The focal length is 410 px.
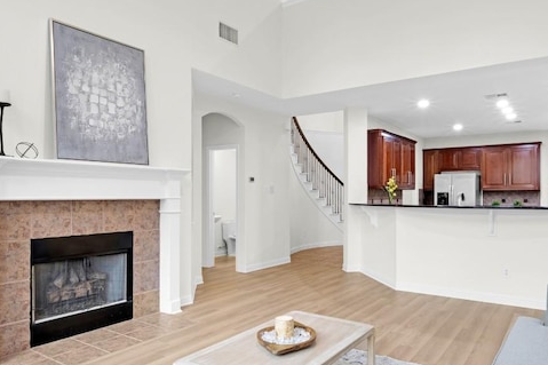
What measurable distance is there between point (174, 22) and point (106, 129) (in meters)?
1.52

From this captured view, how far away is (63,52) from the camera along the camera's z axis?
3605 millimetres

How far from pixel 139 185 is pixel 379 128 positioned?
4729 millimetres

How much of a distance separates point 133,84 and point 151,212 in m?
1.29

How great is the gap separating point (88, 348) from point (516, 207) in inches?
175

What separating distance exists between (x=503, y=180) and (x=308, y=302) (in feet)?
20.1

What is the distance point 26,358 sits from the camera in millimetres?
3134

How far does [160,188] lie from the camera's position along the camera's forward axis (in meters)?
4.34

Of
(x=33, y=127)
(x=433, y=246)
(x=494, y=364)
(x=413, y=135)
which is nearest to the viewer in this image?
(x=494, y=364)

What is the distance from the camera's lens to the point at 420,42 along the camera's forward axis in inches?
192

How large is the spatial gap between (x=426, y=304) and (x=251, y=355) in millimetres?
3122

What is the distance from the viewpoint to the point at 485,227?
471 centimetres

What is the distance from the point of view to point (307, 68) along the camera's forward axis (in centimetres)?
584

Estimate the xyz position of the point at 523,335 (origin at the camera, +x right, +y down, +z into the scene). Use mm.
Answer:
(1416, 870, 2248)

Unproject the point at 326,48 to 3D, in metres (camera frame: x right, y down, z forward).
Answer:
(0.72, -1.79, 5.66)

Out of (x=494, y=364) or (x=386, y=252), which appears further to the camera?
(x=386, y=252)

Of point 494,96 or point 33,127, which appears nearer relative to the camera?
point 33,127

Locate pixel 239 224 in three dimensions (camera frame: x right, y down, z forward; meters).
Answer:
(-0.54, 0.68, 6.58)

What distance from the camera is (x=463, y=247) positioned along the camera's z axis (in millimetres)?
4831

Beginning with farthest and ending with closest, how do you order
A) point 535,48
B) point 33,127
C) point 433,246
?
1. point 433,246
2. point 535,48
3. point 33,127

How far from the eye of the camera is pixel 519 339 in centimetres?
220

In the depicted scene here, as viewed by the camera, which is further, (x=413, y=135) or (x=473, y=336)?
(x=413, y=135)

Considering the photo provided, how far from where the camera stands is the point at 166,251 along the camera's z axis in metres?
4.38
